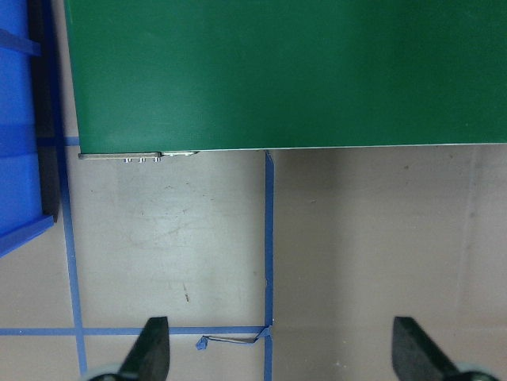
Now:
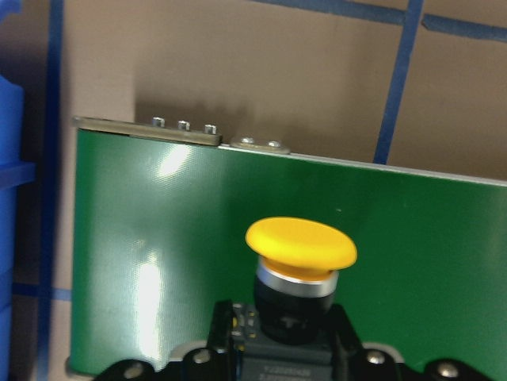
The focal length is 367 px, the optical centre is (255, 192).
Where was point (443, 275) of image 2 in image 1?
[304, 46]
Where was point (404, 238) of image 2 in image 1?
[274, 25]
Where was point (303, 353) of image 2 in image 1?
on the gripper
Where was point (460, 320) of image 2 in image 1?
[322, 76]
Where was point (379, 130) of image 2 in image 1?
out of view
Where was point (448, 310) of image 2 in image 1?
[313, 70]
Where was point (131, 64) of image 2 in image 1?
out of view
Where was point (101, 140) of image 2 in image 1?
out of view
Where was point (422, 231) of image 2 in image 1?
[284, 18]
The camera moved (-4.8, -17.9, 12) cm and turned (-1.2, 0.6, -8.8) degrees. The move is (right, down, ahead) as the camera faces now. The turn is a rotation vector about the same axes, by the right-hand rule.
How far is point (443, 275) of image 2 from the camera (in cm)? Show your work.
Same point in image 1: (304, 46)
Lens distortion: small
Without the rotation = (304, 46) rotated by (1.2, -0.6, 8.8) degrees = (323, 46)
Disparity in y = 46 - 275 = -229 px
Pixels from centre = 46 - 192 = -146 px
Depth = (focal length * move down - pixels from centre * move ahead) / disparity = (367 * (-17.9) - (-146) * 12) / (-229) = (-6569.3 - (-1752)) / (-229) = -4817.3 / (-229) = 21.0 cm
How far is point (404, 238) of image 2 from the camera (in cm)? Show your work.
Same point in image 1: (274, 25)
Lens distortion: small
Without the rotation = (274, 25) rotated by (1.2, -0.6, 8.8) degrees = (296, 20)
Disparity in y = 20 - 238 = -218 px
Pixels from centre = 20 - 192 = -172 px
Depth = (focal length * move down - pixels from centre * move ahead) / disparity = (367 * (-17.9) - (-172) * 12) / (-218) = (-6569.3 - (-2064)) / (-218) = -4505.3 / (-218) = 20.7 cm
